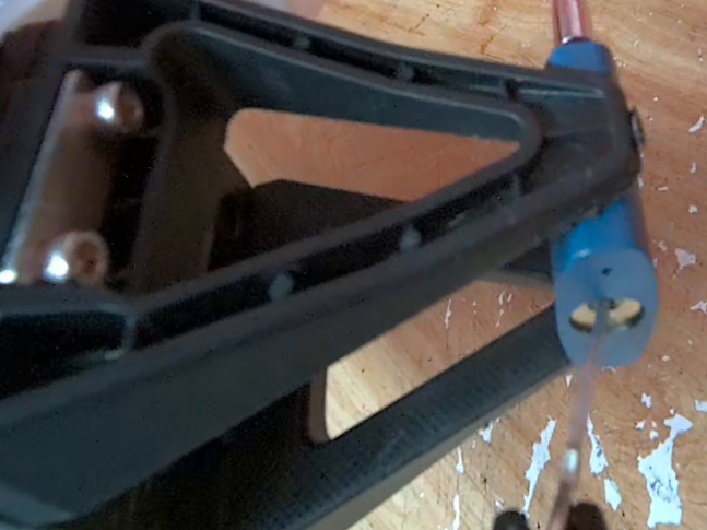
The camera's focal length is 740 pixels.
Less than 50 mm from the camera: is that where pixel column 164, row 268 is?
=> No
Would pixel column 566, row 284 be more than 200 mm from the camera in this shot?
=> No
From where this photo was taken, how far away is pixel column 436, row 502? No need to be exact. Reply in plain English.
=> Pixel column 436, row 502 sits about 297 mm away.
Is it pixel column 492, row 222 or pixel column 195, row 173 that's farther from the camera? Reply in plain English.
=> Pixel column 195, row 173 is further away.
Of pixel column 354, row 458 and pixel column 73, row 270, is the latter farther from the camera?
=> No
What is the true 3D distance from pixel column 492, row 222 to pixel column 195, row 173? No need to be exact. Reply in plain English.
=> Somewhere around 44 mm.
